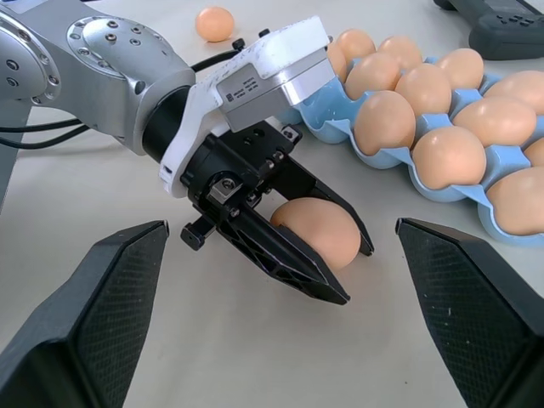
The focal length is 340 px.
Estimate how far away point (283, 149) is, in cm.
16.5
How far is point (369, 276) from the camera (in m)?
0.19
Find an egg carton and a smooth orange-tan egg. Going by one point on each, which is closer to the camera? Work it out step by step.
Egg carton: at (329, 112), depth ≈ 25.8 cm
Smooth orange-tan egg: at (516, 195), depth ≈ 17.0 cm
Compare the depths: 17.0 < 25.8
Closer: smooth orange-tan egg
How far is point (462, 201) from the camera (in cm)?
22.6
